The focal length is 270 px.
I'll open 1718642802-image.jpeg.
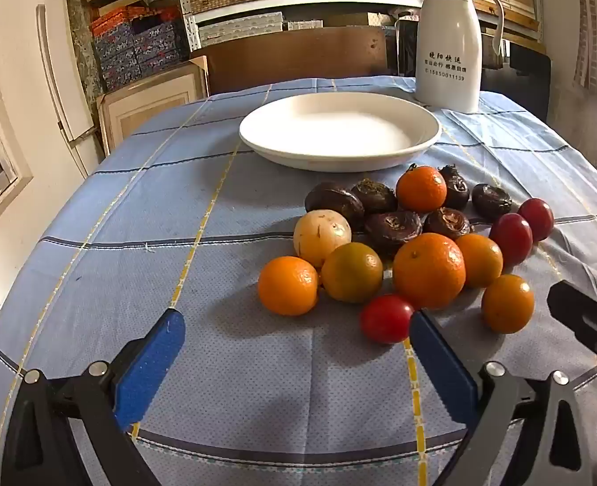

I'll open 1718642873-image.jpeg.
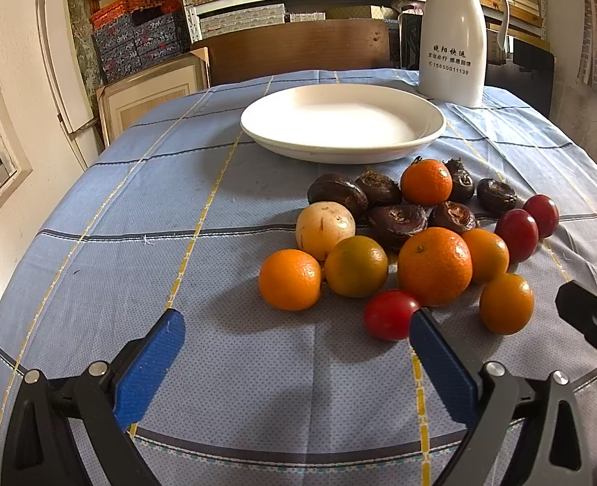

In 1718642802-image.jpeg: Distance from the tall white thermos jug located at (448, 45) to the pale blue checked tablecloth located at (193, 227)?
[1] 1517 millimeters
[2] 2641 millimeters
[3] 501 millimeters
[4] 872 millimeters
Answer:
3
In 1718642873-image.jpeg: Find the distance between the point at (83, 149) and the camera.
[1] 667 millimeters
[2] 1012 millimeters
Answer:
2
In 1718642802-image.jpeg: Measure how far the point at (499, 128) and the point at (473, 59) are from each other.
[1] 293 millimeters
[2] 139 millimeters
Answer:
2
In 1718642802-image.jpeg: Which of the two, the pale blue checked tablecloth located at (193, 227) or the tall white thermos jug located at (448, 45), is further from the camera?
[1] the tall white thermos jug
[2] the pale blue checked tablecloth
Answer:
1
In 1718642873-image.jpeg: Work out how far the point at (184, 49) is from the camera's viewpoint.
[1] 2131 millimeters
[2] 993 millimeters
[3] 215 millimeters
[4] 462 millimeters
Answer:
2
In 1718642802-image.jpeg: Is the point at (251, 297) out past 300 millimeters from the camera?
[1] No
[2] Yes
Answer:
1
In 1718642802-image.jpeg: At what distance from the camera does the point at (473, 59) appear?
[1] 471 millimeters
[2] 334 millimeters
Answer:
2
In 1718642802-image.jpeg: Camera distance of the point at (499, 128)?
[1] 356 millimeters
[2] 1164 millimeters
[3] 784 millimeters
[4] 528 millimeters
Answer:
1
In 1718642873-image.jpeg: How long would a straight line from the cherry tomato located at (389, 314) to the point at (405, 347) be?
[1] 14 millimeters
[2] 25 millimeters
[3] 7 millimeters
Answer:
2
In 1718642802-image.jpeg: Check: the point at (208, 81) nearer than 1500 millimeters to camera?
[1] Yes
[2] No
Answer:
1
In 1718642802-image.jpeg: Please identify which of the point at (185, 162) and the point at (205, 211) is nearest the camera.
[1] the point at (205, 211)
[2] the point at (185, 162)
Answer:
1
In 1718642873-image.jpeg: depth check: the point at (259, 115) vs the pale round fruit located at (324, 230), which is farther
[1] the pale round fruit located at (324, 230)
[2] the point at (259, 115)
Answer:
2
